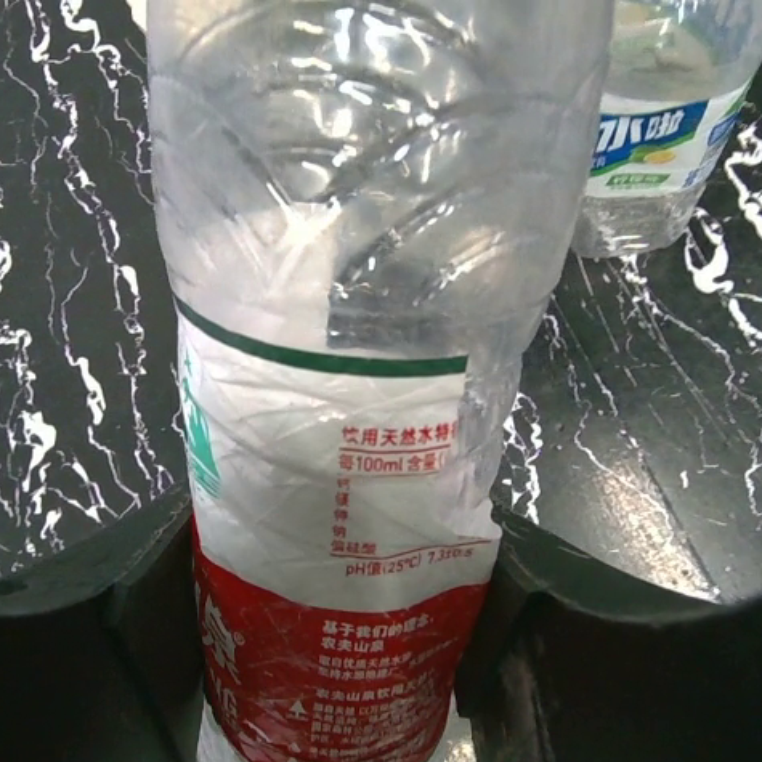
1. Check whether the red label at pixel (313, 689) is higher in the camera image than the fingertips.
Nope.
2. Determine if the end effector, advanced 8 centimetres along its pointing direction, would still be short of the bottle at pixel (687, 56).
Yep.
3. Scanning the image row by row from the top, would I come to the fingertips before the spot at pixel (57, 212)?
Nope.
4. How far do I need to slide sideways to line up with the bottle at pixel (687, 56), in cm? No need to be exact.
Right 11 centimetres.
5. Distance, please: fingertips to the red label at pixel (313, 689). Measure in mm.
About 66 millimetres.
